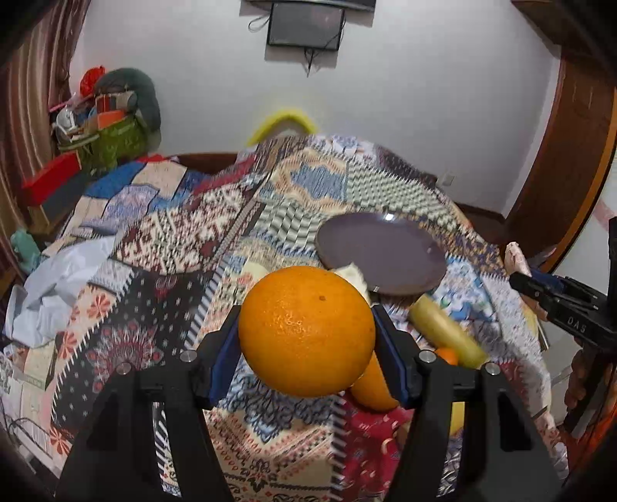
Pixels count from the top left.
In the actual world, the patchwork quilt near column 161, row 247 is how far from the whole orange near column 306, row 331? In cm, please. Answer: Approximately 28.9 cm.
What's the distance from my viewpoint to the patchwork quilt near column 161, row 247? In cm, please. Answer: 28.4 cm.
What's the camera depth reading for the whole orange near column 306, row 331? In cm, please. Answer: Maybe 8.2 cm.
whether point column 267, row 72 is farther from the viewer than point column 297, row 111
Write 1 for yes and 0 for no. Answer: 0
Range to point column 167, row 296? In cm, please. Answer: It's roughly 22.9 cm from the lens.
